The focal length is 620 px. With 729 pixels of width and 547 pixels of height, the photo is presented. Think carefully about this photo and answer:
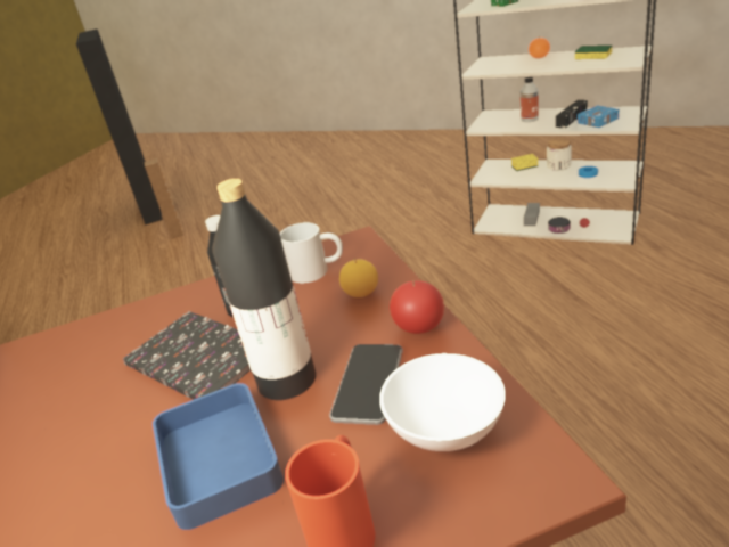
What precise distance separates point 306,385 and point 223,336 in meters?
0.20

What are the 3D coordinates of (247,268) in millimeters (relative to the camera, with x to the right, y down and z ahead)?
(-142, -6, 756)

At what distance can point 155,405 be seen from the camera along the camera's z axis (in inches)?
35.48

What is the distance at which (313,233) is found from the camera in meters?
1.14

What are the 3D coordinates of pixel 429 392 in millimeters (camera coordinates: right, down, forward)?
(85, 155, 816)

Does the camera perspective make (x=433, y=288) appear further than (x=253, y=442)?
Yes

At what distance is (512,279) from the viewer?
2275 millimetres

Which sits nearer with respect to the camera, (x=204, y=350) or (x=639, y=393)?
(x=204, y=350)

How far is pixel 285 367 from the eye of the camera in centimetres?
84.0

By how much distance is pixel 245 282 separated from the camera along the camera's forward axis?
30.14 inches

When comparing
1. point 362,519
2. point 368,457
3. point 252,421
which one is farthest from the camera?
point 252,421

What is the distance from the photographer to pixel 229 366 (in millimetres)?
931

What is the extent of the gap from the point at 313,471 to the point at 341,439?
0.04 m

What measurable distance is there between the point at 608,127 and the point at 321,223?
129.6cm

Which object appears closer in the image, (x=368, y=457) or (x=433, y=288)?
(x=368, y=457)

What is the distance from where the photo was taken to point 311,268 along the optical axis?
3.655 feet

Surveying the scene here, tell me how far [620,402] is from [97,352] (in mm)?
1332

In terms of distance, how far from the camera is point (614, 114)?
2221 millimetres

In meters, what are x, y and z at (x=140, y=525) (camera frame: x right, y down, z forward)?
(-0.262, 0.296, 0.720)

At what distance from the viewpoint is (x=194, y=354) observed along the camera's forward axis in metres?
0.97

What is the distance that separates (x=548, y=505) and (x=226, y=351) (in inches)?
20.54

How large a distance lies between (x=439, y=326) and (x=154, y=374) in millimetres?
442

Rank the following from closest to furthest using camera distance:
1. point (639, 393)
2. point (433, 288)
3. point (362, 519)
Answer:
point (362, 519)
point (433, 288)
point (639, 393)
